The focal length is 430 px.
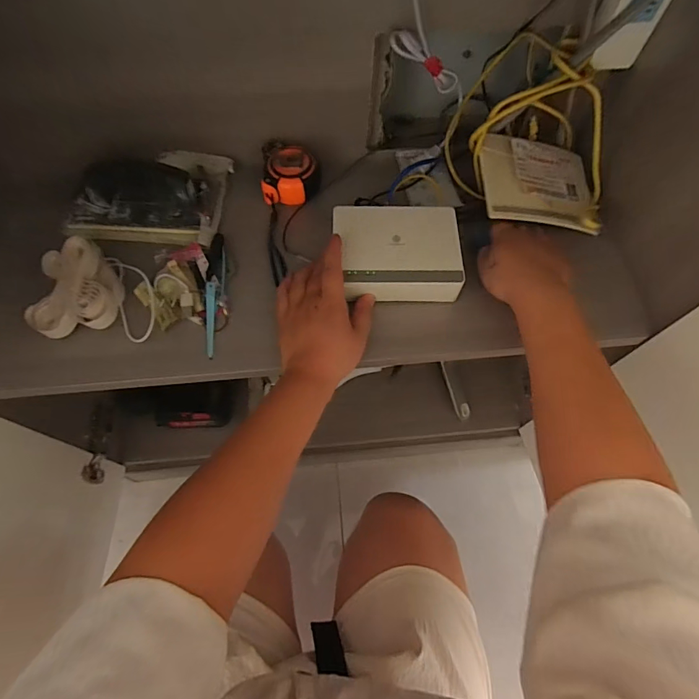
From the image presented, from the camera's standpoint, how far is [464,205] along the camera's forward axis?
1.747 feet

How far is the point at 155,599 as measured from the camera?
0.263 meters

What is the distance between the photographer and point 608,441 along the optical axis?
0.314 m

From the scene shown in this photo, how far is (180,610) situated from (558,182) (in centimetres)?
56.4

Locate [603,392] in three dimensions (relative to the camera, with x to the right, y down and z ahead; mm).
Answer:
(194, 33, 327)

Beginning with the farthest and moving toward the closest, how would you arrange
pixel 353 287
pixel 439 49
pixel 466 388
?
pixel 466 388 > pixel 439 49 > pixel 353 287

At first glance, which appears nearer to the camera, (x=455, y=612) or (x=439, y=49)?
(x=455, y=612)

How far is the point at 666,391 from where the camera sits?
0.460 metres

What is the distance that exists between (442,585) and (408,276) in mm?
370

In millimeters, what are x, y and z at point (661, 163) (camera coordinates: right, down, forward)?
(336, -201, 461)

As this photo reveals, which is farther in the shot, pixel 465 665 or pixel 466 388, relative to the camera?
pixel 466 388

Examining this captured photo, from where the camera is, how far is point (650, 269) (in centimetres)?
47.9

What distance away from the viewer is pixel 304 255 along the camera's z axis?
513mm

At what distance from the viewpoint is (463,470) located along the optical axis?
33.43 inches

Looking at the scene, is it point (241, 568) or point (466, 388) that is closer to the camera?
point (241, 568)

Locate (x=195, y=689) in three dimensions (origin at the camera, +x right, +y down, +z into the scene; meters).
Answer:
(-0.090, 0.200, 0.251)

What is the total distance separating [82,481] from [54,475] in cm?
5.6

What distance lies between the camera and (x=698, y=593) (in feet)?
0.784

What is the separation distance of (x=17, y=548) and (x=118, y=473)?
0.200m

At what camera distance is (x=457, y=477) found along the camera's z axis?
2.800 ft

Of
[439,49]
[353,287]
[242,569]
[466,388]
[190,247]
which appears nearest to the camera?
[242,569]

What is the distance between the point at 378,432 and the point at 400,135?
0.531m

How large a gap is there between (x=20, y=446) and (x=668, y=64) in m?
0.850
